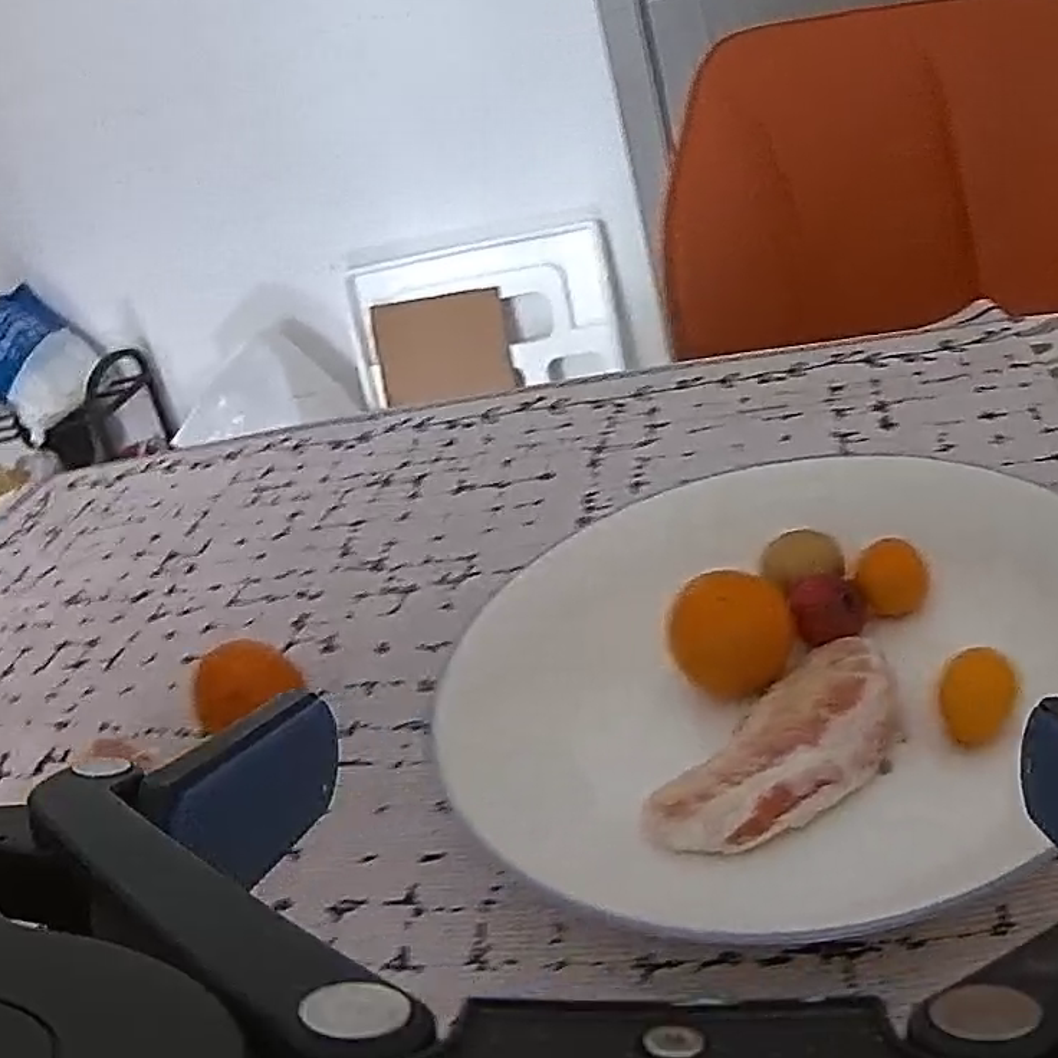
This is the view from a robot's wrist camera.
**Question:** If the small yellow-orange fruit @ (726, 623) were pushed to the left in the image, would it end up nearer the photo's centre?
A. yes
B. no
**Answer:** A. yes

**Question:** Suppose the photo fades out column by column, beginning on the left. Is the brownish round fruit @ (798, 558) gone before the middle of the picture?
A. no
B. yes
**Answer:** A. no

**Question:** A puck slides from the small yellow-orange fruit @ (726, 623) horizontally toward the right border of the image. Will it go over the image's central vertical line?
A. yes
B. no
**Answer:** B. no

